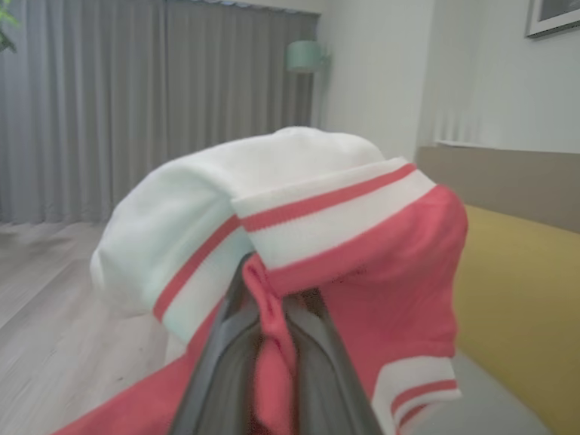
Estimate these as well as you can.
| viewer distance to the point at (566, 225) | 1.094 m |
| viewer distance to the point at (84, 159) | 3.250 m |
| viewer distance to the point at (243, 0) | 3.271 m |
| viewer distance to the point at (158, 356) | 1.390 m |
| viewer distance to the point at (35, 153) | 3.132 m |
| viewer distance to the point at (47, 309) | 1.684 m |
